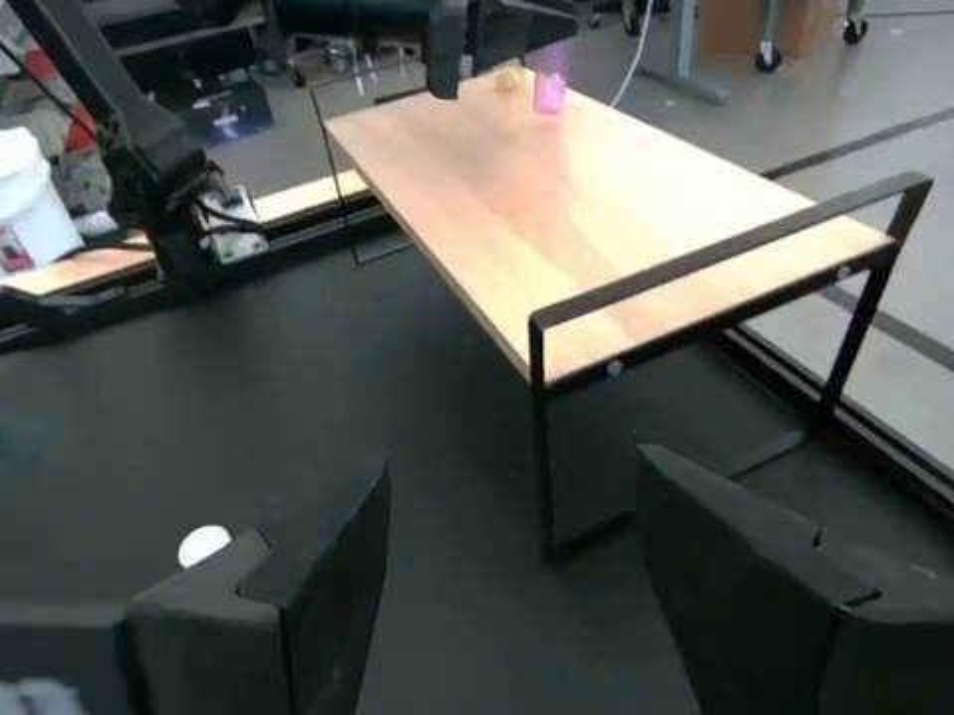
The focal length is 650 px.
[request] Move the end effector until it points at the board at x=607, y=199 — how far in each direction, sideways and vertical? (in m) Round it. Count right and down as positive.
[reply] [0.08, -0.01]
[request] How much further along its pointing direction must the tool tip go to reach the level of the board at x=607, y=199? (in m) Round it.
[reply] 0.30
